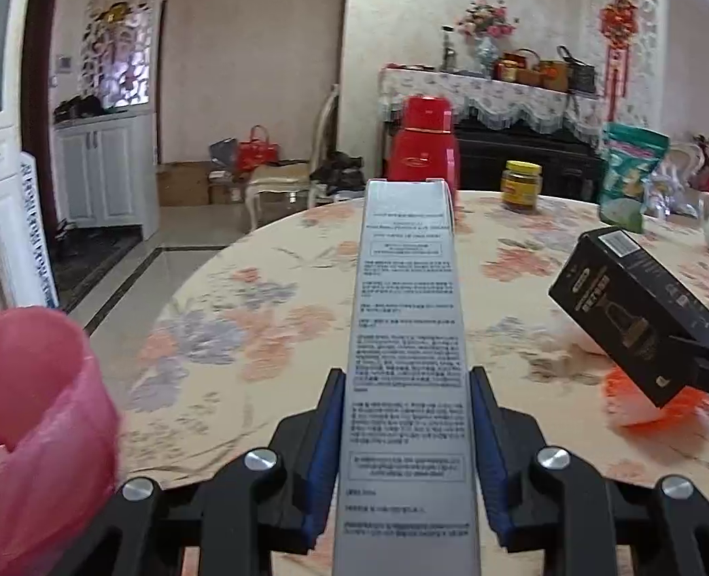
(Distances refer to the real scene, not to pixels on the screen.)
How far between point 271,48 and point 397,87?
197.1cm

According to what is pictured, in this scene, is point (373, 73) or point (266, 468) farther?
point (373, 73)

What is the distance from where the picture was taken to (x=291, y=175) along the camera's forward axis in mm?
2855

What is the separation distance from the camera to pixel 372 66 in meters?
2.534

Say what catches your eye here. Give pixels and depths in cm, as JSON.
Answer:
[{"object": "long grey box", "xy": [406, 374], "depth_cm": 11.3}]

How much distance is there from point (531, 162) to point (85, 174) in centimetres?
324.4

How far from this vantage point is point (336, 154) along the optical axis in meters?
2.608

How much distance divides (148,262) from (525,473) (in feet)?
9.477

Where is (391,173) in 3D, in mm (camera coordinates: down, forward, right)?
(-212, 759, 66)

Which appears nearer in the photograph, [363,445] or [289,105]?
[363,445]

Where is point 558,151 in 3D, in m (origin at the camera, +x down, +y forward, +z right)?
(-0.901, 2.408, 1.316)

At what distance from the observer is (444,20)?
2.418 metres

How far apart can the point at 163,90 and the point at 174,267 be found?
7.547ft

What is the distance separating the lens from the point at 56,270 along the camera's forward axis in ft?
7.503

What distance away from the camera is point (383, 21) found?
7.920 feet

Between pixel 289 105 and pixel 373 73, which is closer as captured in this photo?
pixel 373 73

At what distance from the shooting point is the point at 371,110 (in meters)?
2.640

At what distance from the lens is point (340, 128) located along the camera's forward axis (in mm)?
2685
